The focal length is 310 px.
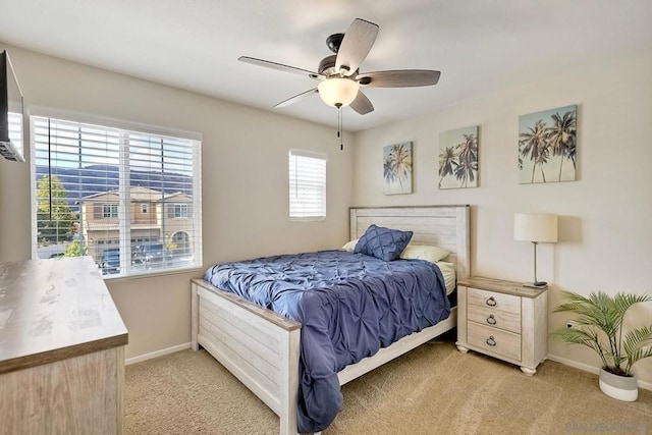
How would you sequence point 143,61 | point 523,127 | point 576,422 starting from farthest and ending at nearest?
point 523,127 > point 143,61 > point 576,422

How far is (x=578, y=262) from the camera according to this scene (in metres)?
2.58

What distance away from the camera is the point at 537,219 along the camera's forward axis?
2541 mm

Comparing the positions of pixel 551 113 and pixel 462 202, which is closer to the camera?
pixel 551 113

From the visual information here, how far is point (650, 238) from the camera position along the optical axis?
7.38 feet

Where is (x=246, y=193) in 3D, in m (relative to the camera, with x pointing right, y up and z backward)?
(-0.87, 0.27, -3.38)

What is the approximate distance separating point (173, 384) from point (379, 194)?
307 centimetres

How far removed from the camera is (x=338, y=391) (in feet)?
5.78

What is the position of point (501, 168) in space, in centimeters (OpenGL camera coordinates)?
(172, 48, -302)

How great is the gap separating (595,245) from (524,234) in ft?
1.72

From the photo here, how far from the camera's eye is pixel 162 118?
2.82 meters

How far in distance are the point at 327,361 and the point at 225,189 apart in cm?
210

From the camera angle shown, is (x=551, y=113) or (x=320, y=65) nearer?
(x=320, y=65)

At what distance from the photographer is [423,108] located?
3.46m

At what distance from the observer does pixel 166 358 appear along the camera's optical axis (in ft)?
9.11

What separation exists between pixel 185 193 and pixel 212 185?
261 millimetres

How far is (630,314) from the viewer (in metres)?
2.35

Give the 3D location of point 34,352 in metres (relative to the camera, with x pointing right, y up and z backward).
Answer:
(-0.62, -0.29, -0.66)

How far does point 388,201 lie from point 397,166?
466 mm

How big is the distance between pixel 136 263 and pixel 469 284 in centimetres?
299

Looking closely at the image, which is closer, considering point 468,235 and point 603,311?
point 603,311

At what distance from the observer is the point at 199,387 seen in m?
2.32

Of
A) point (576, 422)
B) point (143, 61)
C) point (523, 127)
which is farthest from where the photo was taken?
point (523, 127)
